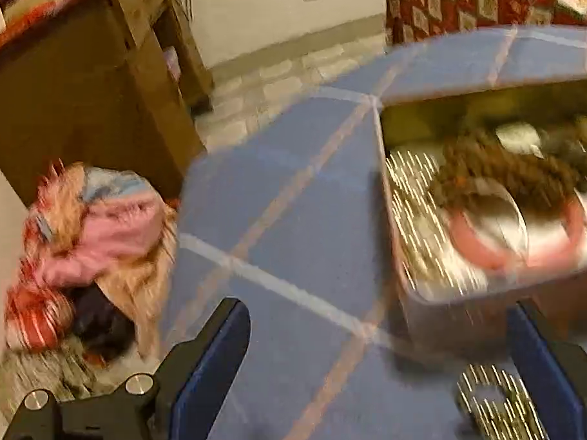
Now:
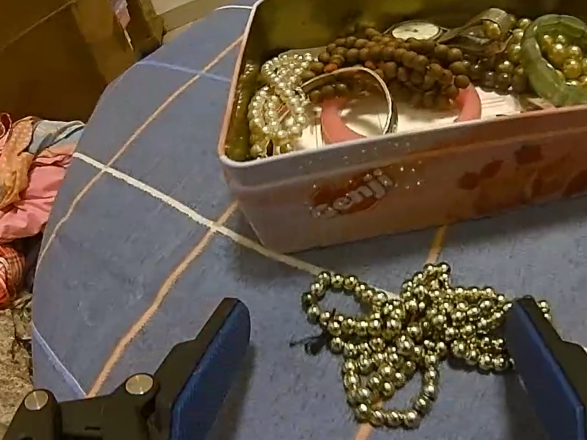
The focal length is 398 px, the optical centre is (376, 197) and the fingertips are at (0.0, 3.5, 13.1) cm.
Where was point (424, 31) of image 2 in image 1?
[525, 134]
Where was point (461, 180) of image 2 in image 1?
[585, 295]
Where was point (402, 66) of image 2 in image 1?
[520, 179]
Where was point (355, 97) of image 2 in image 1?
[481, 209]
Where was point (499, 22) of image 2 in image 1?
out of view
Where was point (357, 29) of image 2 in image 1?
[467, 132]
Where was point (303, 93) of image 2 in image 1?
[433, 201]
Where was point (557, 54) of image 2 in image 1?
out of view
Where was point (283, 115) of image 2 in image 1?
[418, 222]
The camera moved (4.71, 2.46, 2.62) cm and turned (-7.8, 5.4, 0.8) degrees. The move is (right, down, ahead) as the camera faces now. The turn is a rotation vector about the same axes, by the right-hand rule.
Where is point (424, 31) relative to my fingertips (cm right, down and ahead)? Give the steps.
Match in image 1: (525, 134)
Lens distortion: too large to triangulate
Estimated depth ≈ 22.8 cm
Right of the camera ≈ 3.0 cm
Down from the camera ≈ -10.2 cm
From the fingertips = (right, down, depth) - fingertips = (3.0, -10.2, 22.8) - (0.0, 3.5, 13.1) = (3.0, -13.7, 9.7) cm
Between the fingers? no
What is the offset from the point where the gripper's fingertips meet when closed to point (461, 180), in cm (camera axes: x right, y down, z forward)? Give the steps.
Match in image 1: (585, 295)
Lens distortion: too large to triangulate
Estimated depth ≈ 13.6 cm
Right of the camera = (x - centre x) * depth / focal length = (461 - 376) * 13.6 / 398 = 2.9 cm
Down from the camera = (y - centre y) * depth / focal length = (180 - 197) * 13.6 / 398 = -0.6 cm
From the fingertips = (right, down, depth) - fingertips = (2.9, -0.6, 13.6) - (0.0, 3.5, 13.1) = (2.9, -4.1, 0.5) cm
Between the fingers? no
